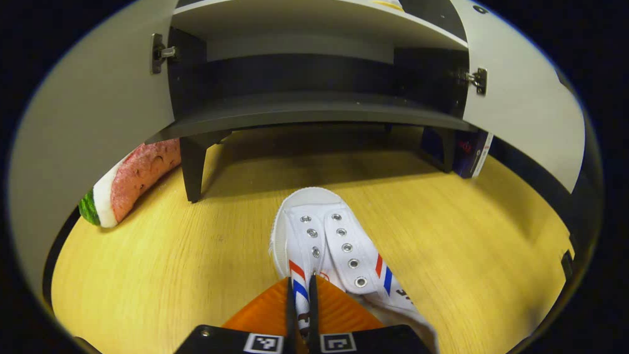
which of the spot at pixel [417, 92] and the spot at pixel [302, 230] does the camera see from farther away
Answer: The spot at pixel [417, 92].
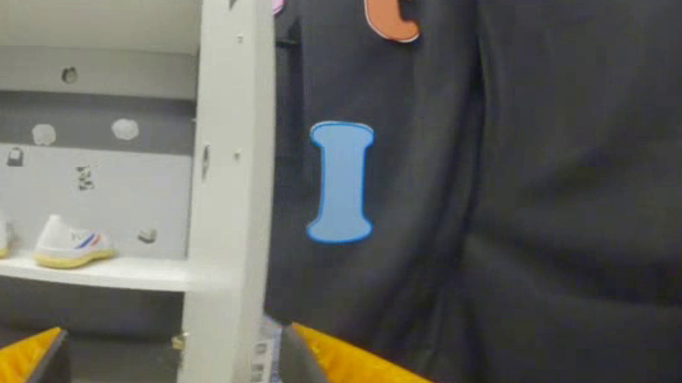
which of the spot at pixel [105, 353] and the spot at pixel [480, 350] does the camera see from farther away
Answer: The spot at pixel [480, 350].
